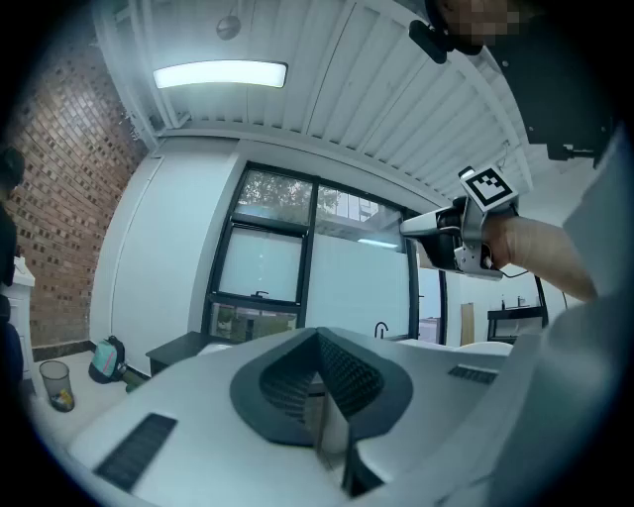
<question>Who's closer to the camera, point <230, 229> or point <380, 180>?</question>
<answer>point <230, 229></answer>
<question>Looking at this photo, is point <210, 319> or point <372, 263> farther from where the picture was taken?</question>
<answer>point <372, 263></answer>
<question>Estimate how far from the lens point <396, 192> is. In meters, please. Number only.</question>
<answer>2.48</answer>
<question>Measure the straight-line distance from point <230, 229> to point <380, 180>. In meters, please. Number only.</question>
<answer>2.40</answer>
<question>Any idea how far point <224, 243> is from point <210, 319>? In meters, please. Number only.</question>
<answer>0.90</answer>
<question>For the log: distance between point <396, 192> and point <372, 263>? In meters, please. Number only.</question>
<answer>1.45</answer>
